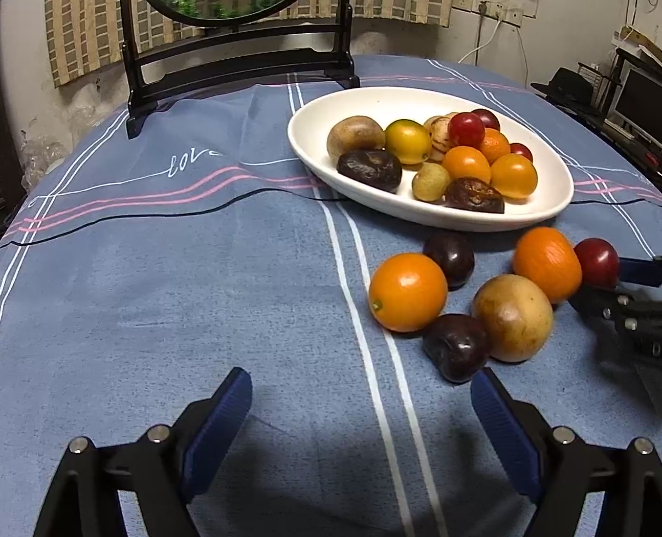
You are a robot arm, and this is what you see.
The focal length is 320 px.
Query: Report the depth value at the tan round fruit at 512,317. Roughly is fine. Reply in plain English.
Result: Approximately 12 cm.
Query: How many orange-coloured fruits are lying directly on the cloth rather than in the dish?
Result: There are two orange-coloured fruits lying directly on the cloth.
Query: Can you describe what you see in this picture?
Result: Assorted fruit sits in a white dish and beside it on a striped blue cloth, with black gripper fingers at the edges and a black stand behind.
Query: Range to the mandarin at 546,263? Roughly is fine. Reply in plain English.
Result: 14 cm from the camera.
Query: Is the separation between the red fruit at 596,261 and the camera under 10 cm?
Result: no
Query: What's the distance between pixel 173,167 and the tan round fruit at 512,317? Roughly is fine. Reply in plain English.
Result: Looks like 30 cm.
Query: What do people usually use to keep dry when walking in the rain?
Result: An umbrella or a raincoat.
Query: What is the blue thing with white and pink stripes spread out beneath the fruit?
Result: It is a tablecloth.
